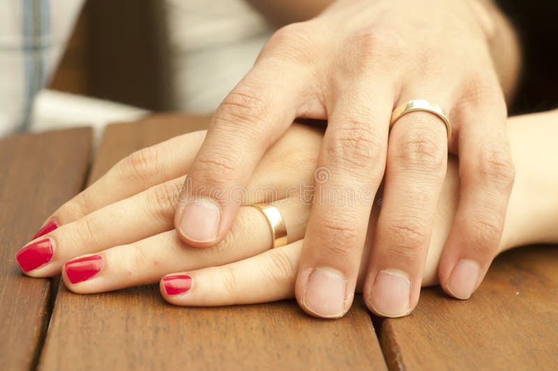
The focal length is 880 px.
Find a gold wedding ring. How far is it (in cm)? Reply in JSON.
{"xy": [420, 107], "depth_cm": 34.0}
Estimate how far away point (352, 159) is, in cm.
32.0
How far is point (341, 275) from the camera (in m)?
0.310
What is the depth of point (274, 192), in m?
0.344
